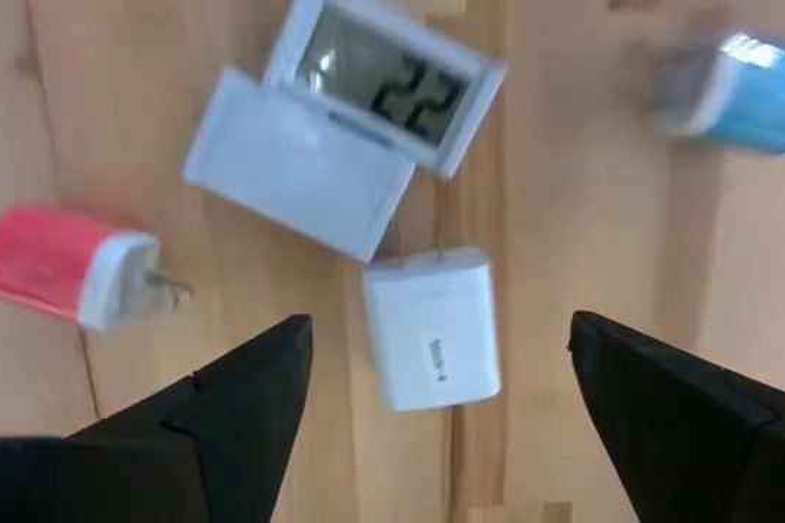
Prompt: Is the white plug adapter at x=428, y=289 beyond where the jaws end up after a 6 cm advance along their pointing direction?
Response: No

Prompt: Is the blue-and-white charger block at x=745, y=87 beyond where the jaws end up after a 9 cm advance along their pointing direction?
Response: No

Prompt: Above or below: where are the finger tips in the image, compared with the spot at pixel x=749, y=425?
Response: Above

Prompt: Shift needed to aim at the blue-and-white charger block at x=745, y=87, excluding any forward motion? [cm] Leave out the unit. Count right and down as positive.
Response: (8.3, -5.4)

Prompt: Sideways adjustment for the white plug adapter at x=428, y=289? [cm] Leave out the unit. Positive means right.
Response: -0.4

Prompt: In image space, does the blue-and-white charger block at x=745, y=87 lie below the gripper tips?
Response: No

